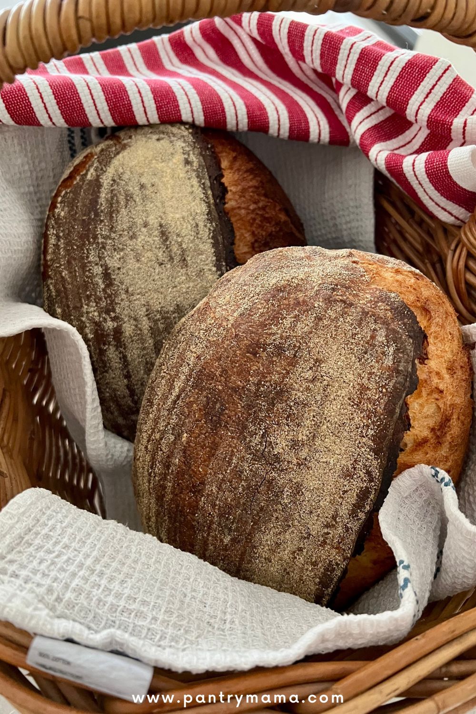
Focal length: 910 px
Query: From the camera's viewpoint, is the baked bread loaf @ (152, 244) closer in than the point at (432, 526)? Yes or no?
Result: no
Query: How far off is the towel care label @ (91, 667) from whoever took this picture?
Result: Depth: 405 mm.
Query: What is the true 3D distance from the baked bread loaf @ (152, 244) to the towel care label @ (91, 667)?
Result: It comes to 306 mm.
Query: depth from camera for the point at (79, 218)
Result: About 632 mm.
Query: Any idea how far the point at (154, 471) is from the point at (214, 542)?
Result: About 60 mm, straight-line.
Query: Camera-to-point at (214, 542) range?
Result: The point at (214, 542) sits about 530 mm away.
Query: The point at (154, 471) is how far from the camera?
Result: I'd say 557 mm.
